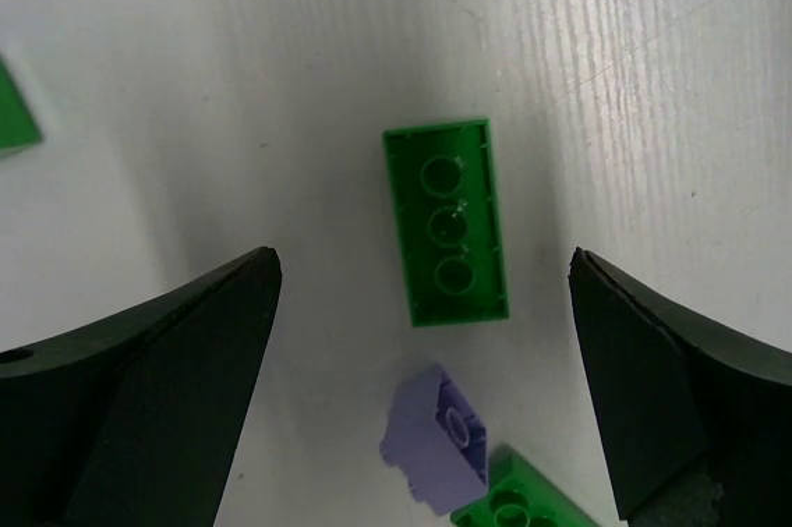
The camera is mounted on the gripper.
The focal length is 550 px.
Q: True or false: from the camera, it is false that the green brick at (x=438, y=163) is left of the small green lego at (x=20, y=133)?
A: true
Q: Rotate the picture 90 degrees anticlockwise: which edge, top or bottom, is the small green lego at (x=20, y=133) now closer to?
A: bottom
